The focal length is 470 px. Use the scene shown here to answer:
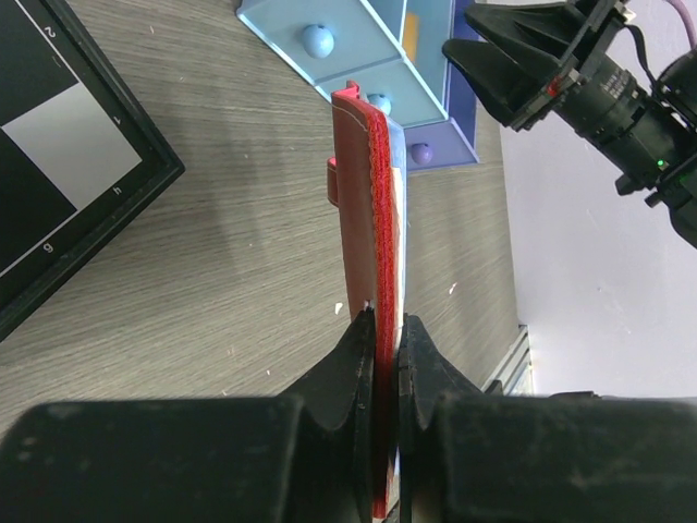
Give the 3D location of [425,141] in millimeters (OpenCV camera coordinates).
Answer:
(66, -103, 396)

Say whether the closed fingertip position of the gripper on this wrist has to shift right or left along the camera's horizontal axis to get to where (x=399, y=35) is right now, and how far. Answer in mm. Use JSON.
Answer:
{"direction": "right", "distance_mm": 22}

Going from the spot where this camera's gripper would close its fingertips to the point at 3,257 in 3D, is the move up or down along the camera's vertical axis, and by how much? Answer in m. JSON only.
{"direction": "up", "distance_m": 0.020}

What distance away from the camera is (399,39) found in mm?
302

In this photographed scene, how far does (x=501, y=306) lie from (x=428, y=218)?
0.291 metres

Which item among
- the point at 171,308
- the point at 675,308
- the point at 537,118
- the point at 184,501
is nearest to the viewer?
the point at 184,501

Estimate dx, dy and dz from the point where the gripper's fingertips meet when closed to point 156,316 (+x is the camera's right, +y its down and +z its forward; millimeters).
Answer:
(-102, 8, 85)

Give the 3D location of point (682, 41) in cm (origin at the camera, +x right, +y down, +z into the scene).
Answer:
(46.9, -30.9, 61.3)

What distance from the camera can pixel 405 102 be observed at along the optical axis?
34.7 cm

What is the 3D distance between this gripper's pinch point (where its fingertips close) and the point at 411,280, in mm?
315

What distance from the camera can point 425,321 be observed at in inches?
19.03

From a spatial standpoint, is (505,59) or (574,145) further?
(574,145)

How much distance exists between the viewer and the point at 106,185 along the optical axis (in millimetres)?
197

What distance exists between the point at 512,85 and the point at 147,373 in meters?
0.329

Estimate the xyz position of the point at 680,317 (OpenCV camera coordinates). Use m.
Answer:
(0.520, 0.088, 0.687)

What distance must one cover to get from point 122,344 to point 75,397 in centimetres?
2.7

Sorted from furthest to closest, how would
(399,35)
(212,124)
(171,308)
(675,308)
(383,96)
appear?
(675,308)
(383,96)
(399,35)
(212,124)
(171,308)

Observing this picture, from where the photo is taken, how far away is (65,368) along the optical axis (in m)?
0.200

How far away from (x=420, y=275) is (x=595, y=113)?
21.8 centimetres

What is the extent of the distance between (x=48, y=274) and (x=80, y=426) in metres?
0.168

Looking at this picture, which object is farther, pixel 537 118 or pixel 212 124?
pixel 537 118

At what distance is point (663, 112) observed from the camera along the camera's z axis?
1.137 feet

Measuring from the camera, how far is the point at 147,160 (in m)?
0.212

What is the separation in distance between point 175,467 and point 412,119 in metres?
0.363

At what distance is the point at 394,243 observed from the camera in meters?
0.100

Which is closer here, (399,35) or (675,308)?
(399,35)

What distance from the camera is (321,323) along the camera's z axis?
1.117 feet
